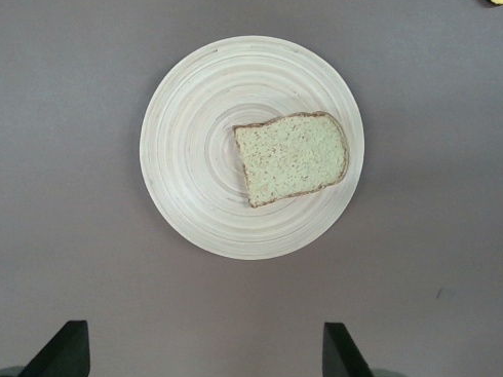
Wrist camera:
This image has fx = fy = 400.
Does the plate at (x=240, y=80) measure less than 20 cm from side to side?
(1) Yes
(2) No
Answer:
(2) No
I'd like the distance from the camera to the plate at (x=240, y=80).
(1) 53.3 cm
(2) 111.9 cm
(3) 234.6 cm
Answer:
(1) 53.3 cm
